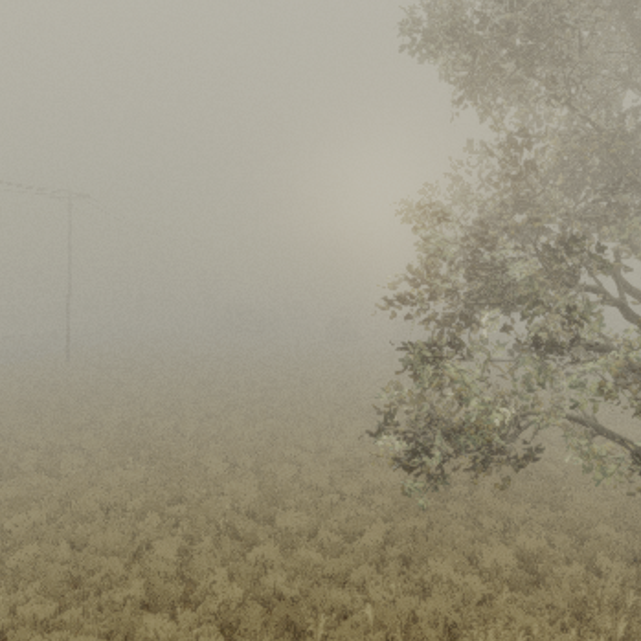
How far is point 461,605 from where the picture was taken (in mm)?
10265

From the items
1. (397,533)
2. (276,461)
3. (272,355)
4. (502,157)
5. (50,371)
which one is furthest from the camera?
(272,355)

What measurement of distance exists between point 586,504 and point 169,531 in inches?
378

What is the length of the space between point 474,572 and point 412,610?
1.99 metres

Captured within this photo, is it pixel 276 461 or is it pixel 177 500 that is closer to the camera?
pixel 177 500

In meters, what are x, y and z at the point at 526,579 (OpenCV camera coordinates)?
(3.72, 4.72, 11.27)

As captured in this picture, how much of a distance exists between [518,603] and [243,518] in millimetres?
6213

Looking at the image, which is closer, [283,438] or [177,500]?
[177,500]

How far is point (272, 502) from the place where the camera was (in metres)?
14.4

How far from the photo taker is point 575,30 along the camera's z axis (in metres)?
9.93

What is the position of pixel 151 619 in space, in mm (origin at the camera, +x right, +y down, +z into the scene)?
(-2613, 4559, 9137)

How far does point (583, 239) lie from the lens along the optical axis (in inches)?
383

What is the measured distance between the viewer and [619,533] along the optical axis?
12776mm

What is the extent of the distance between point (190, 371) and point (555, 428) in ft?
72.6

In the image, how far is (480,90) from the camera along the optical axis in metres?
12.0

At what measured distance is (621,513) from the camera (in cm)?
1389

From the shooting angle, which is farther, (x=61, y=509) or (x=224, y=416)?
(x=224, y=416)

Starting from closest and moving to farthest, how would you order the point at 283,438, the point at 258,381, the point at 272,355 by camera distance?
the point at 283,438
the point at 258,381
the point at 272,355

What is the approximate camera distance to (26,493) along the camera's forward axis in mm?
15016

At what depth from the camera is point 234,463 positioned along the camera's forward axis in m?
18.1
